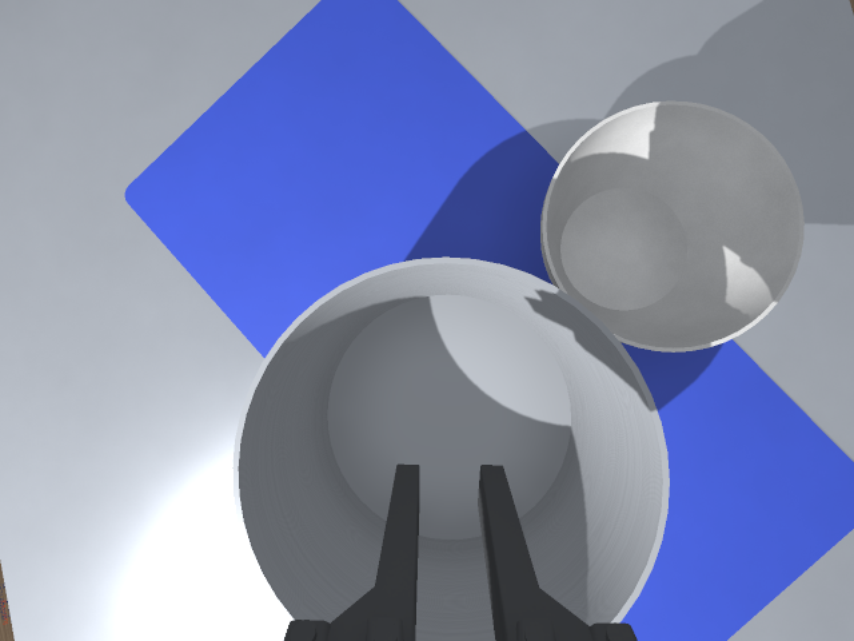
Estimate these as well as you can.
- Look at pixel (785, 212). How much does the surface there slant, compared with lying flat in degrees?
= 83
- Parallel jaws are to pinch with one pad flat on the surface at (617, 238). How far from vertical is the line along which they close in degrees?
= 0
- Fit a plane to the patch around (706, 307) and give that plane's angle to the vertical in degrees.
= 24
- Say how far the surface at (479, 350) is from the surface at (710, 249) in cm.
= 13.8
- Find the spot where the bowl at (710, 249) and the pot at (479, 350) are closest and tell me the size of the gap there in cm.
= 0.9
